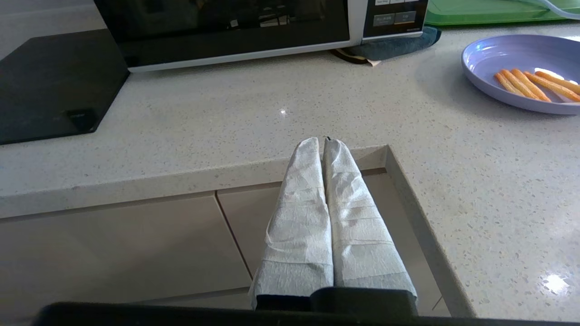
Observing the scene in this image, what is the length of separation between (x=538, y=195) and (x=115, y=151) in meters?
0.469

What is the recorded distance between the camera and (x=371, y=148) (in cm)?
33.5

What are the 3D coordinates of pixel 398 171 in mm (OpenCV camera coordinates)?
(115, 8, 314)

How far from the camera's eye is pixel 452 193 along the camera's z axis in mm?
281

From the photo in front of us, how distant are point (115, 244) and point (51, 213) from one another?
3.46 inches

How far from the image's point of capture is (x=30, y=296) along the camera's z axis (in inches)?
18.94

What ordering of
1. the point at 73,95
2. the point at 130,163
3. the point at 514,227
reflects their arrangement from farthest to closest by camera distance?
1. the point at 73,95
2. the point at 130,163
3. the point at 514,227

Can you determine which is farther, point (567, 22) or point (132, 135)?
point (567, 22)

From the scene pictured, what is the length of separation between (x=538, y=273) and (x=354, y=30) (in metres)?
0.393

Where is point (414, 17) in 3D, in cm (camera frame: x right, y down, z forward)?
(19.4, -23.1, 45.6)

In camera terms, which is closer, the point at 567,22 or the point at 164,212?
the point at 164,212

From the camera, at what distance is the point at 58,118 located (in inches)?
17.04

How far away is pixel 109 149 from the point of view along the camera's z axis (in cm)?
37.3

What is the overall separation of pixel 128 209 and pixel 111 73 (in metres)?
0.280

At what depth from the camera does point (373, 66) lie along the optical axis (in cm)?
45.2

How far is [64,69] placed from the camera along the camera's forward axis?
21.50 inches

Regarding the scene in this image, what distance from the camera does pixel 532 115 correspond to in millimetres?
355

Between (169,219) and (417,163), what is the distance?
1.037ft

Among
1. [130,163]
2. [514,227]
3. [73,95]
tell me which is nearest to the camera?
[514,227]

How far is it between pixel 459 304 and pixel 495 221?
8.3 centimetres

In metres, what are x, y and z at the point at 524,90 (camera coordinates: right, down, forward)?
(0.305, -0.096, 0.378)

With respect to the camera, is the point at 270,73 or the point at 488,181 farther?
the point at 270,73

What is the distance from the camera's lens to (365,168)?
0.355m
